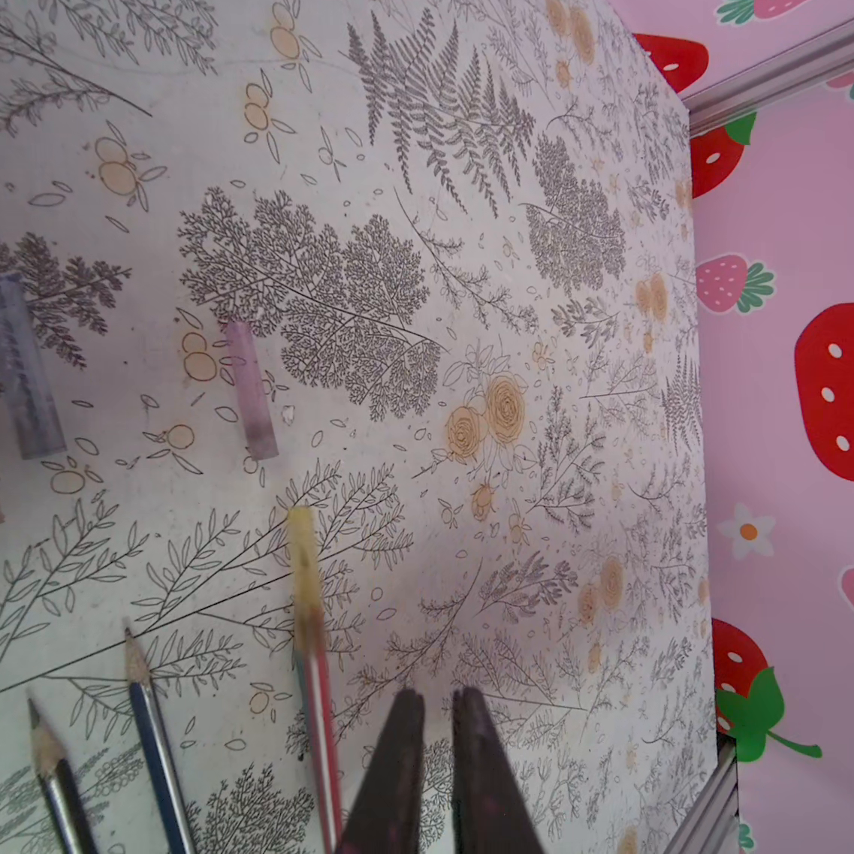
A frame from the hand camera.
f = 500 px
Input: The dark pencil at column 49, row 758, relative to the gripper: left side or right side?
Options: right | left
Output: left
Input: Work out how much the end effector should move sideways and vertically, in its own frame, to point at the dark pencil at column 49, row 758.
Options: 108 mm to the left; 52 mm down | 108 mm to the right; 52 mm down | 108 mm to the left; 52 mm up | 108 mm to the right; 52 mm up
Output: 108 mm to the left; 52 mm down
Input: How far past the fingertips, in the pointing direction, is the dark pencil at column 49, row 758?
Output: 22 mm
